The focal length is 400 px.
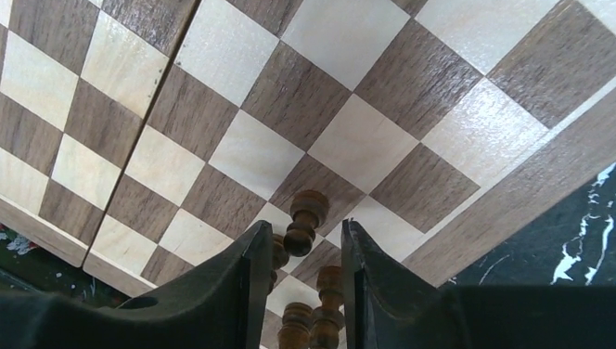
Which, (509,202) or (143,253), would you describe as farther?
(143,253)

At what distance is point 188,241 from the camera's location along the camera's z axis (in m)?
0.195

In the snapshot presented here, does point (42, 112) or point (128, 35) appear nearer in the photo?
point (128, 35)

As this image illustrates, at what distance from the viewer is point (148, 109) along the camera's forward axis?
16.0 centimetres

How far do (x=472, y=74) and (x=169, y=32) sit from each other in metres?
0.103

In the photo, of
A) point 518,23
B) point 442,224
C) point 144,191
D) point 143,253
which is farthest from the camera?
point 143,253

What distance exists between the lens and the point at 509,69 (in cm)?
12.3

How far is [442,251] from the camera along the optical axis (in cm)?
16.6

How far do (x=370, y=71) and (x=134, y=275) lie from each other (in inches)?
6.58

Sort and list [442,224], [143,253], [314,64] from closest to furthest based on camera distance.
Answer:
1. [314,64]
2. [442,224]
3. [143,253]

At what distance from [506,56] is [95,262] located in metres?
0.218

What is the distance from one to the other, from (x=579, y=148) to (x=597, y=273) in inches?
3.54

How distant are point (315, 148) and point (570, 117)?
87mm

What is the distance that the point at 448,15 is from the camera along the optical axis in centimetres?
11.9

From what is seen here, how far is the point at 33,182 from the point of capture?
19.7cm

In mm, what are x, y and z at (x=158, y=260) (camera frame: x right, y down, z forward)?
(-76, 44, 207)

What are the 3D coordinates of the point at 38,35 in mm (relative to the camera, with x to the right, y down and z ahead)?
(-100, -52, 154)

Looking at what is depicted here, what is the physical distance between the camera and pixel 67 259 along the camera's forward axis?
0.732 feet

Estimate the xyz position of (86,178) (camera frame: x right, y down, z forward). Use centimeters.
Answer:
(-10.1, 0.2, 18.8)

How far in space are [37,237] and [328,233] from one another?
0.523 feet

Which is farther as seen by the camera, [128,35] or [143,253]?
[143,253]

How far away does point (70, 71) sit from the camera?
0.521 ft

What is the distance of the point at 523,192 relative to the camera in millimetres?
144
